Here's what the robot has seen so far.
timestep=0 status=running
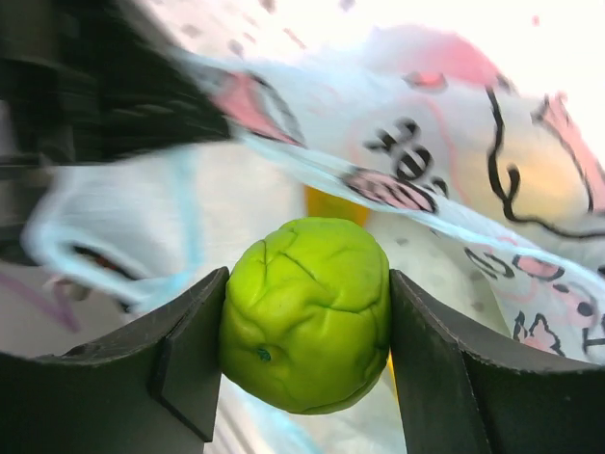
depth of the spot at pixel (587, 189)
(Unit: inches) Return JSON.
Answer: {"result_in": 8.9}
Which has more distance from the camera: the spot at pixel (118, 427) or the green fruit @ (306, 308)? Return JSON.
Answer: {"result": "green fruit @ (306, 308)"}
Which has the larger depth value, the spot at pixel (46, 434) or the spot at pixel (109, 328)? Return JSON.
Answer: {"result": "spot at pixel (109, 328)"}
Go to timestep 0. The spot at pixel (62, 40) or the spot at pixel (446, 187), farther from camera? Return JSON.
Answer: {"result": "spot at pixel (446, 187)"}
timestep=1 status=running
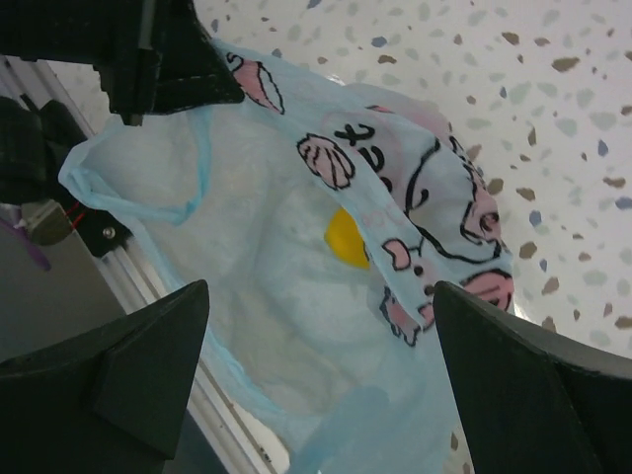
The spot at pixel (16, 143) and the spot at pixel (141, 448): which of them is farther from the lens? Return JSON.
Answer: {"result": "spot at pixel (16, 143)"}
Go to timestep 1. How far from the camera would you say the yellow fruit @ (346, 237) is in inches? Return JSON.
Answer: {"result_in": 14.5}
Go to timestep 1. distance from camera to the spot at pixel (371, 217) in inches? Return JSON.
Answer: {"result_in": 9.4}
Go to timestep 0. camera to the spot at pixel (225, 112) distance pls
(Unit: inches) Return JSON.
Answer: {"result_in": 7.3}
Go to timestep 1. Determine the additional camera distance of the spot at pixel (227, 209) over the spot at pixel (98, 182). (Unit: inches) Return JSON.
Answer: {"result_in": 6.2}
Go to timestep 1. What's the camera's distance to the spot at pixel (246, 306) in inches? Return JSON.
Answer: {"result_in": 17.0}
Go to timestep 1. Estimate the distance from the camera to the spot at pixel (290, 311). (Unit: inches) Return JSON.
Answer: {"result_in": 16.6}
